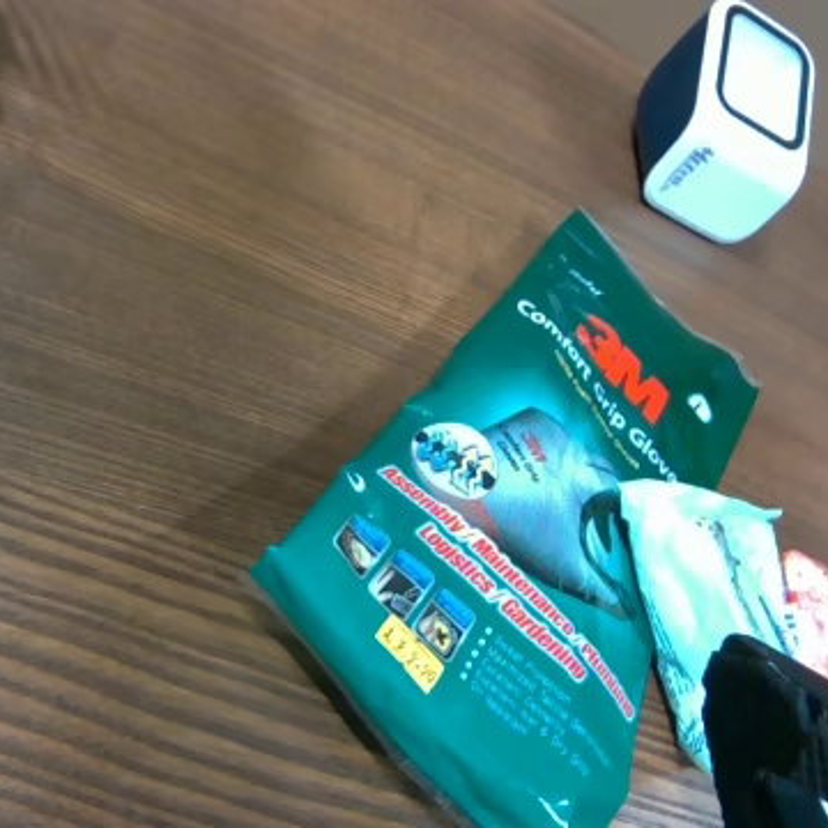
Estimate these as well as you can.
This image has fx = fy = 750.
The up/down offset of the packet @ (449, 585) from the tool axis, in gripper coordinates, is 0.077 metres down.
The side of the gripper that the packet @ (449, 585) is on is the right.
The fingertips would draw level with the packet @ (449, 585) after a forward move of 0.114 metres.
